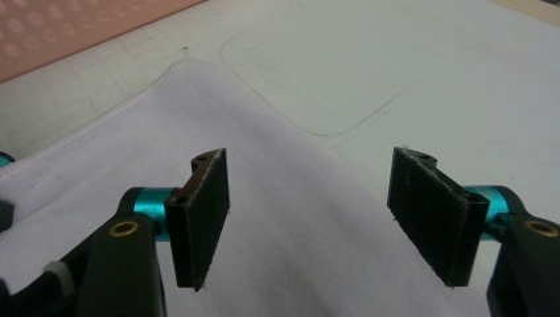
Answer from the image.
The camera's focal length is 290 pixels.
Can you tell how far the towel at (131, 164) is from the camera?
Options: 106 mm | 188 mm
-> 188 mm
Quick one: depth of the spot at pixel (24, 229)?
Options: 167 mm | 671 mm | 335 mm | 1342 mm
-> 167 mm
What's nearer the camera in this picture, the spot at pixel (291, 235) or the spot at pixel (138, 177)?
Options: the spot at pixel (138, 177) | the spot at pixel (291, 235)
-> the spot at pixel (291, 235)
500 mm — is the spot at pixel (458, 24) closer than that to the camera?
Options: Yes | No
-> Yes
I'd like to know how much farther the spot at pixel (79, 180) is than the spot at pixel (119, 278) from where the camera is.
Options: 13 mm | 61 mm | 131 mm | 29 mm
-> 131 mm
Say the depth of the spot at pixel (77, 185).
Options: 181 mm | 92 mm
-> 181 mm
